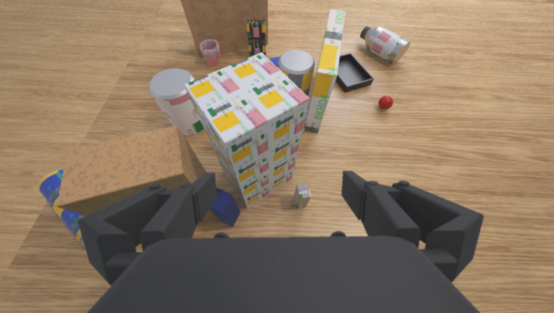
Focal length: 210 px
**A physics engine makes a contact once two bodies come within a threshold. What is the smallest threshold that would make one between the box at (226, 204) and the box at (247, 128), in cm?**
1.2 cm

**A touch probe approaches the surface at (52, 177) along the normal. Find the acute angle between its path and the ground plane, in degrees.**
80°

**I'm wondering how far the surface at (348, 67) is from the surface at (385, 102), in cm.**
15.4 cm

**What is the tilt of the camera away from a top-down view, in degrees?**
29°

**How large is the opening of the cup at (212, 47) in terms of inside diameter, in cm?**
3.6 cm

